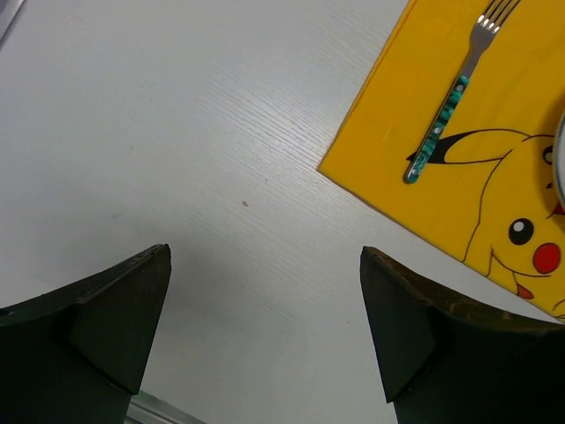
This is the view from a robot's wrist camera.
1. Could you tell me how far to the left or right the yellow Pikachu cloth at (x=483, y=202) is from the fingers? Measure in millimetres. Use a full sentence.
Measured sideways from the fingers, the position of the yellow Pikachu cloth at (x=483, y=202) is 218 millimetres right.
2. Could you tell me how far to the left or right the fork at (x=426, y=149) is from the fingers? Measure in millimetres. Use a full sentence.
Measured sideways from the fingers, the position of the fork at (x=426, y=149) is 151 millimetres right.
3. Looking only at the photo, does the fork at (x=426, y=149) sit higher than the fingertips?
Yes.
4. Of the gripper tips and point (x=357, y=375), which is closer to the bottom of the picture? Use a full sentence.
Point (x=357, y=375) is closer to the bottom edge than the gripper tips.
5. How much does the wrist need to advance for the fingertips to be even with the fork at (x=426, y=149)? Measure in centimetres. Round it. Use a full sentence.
Along the tool axis, the fork at (x=426, y=149) sits beyond the tool tip by 18 centimetres.
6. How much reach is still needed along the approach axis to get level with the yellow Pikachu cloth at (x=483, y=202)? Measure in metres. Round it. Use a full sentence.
Moving straight along its axis, the tool tip reaches the level of the yellow Pikachu cloth at (x=483, y=202) after 0.15 metres.
